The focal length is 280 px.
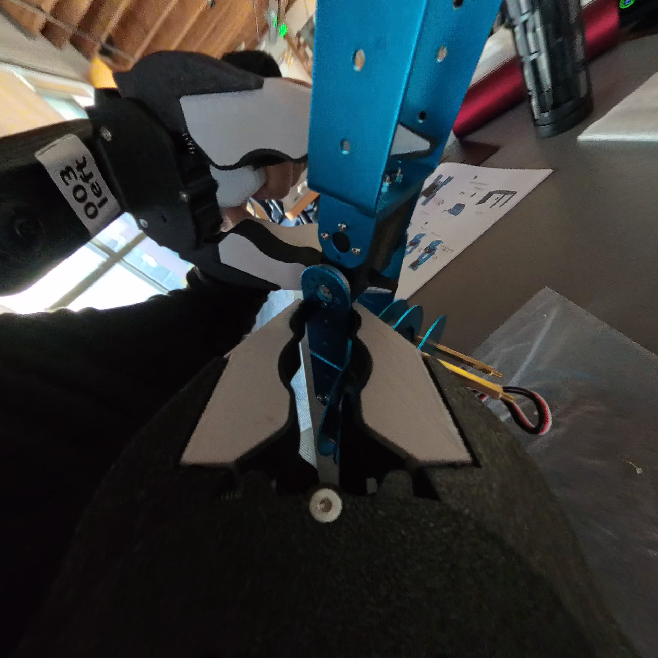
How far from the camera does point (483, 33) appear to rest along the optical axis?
0.09 metres

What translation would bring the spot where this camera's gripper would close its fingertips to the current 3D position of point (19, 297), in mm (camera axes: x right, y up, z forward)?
(-1758, 161, 1418)

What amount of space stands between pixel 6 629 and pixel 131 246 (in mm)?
3206

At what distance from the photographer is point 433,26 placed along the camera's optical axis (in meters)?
0.09

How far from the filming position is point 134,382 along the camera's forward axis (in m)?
0.30

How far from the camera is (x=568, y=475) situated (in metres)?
0.16

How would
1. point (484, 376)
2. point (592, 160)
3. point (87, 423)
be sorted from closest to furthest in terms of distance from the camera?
point (484, 376) → point (87, 423) → point (592, 160)

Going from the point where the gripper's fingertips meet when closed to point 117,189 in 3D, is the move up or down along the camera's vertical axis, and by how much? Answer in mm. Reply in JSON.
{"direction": "up", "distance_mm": 61}

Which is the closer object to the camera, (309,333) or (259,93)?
(259,93)

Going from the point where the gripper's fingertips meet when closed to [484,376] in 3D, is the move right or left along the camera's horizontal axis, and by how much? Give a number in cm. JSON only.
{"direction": "right", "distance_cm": 12.8}

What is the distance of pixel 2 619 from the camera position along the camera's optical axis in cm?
16.3

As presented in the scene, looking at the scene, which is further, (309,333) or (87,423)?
(87,423)

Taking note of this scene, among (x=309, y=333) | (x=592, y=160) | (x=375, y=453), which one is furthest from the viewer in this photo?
(x=592, y=160)

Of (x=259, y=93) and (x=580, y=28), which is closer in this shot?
(x=259, y=93)

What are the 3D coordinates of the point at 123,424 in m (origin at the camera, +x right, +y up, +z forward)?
(-0.197, -0.092, 0.265)

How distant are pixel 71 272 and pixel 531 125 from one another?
2727 millimetres

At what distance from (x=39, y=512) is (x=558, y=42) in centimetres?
61.3

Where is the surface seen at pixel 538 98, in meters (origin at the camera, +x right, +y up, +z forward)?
(0.244, 0.269, 0.322)

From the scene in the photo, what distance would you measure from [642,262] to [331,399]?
248 mm

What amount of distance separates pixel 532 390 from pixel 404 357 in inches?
6.43

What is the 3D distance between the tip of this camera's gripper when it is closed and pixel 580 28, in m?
0.41

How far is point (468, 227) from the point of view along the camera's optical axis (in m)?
0.34

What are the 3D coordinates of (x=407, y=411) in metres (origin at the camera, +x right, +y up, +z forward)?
(0.021, -0.022, 0.074)

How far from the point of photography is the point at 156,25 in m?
4.20

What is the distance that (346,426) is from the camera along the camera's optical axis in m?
0.15

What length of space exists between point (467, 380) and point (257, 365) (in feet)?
0.37

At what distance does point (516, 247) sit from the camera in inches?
11.01
